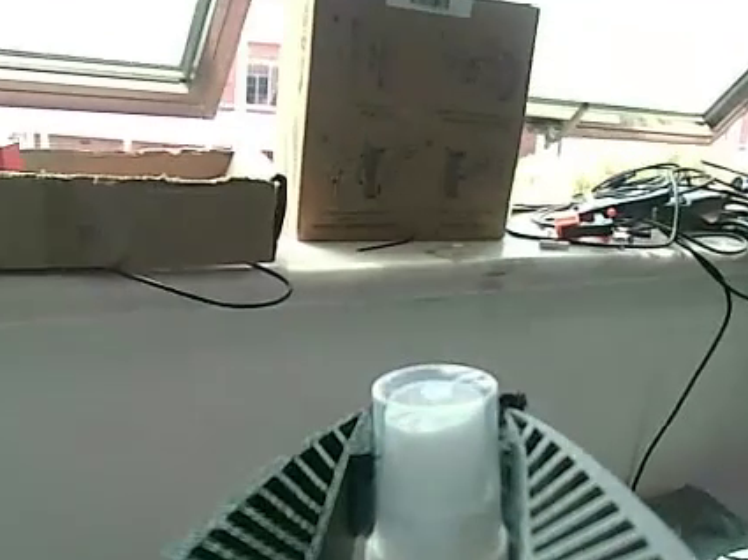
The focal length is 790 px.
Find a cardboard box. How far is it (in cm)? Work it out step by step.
Position in the image: (403, 80)
Endpoints: (279, 100), (520, 135)
Apparent span = √((520 - 279)² + (135 - 100)²) = 244 px
Real span ≈ 18.4 cm
Distance = focal length × real span / apparent span = 790 × 18.4 / 244 = 59.6 cm
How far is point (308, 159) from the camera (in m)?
0.547
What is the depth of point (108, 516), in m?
0.503
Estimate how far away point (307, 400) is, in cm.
55.9
